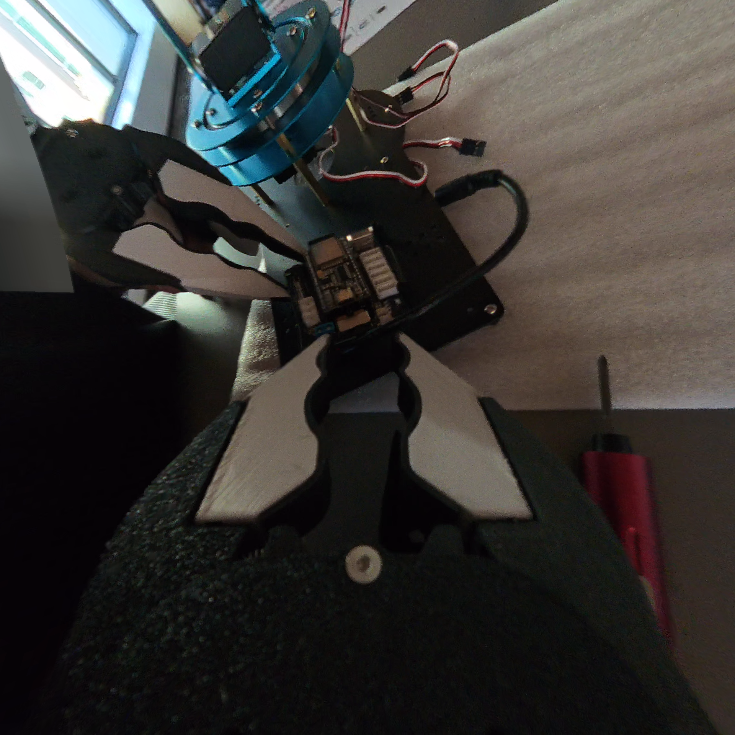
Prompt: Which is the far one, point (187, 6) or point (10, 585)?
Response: point (187, 6)

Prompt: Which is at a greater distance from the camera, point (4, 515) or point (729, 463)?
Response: point (4, 515)

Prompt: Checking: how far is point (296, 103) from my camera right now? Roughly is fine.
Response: 7 inches

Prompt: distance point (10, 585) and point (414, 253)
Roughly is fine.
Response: 11 inches

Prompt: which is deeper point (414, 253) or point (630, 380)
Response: point (414, 253)

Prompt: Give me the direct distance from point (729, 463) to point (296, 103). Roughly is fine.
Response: 10 inches

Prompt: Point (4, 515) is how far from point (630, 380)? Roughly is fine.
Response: 12 inches

